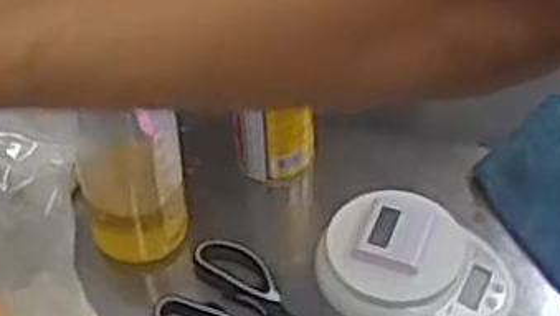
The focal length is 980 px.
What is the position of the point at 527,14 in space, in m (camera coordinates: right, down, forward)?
(0.086, -0.050, 0.353)

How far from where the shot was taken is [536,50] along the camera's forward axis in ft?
1.188

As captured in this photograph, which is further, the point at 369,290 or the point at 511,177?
the point at 511,177

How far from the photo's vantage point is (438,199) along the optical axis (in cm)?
82.8

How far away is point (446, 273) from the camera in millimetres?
778

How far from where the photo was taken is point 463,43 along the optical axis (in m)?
0.360

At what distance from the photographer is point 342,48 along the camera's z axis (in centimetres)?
35.8

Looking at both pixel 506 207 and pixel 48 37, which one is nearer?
pixel 48 37

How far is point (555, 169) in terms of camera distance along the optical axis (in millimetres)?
844

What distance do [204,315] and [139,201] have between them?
105 mm

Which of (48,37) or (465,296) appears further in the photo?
(465,296)

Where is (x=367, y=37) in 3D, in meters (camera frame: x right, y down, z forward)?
(0.031, -0.043, 0.356)

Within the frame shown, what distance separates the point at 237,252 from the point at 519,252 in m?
0.231

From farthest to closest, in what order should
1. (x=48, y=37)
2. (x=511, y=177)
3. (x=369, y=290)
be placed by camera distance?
(x=511, y=177)
(x=369, y=290)
(x=48, y=37)

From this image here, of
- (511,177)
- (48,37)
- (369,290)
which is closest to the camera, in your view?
(48,37)

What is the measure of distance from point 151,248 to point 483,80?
48.9 centimetres

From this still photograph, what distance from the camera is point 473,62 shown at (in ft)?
1.202

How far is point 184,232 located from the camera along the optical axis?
825 millimetres

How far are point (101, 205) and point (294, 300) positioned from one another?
17.2 cm

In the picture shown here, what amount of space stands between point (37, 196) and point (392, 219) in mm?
280

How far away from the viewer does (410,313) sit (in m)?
0.765

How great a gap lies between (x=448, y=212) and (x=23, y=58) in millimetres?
543

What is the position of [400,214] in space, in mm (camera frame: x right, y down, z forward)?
(96, 45, 798)
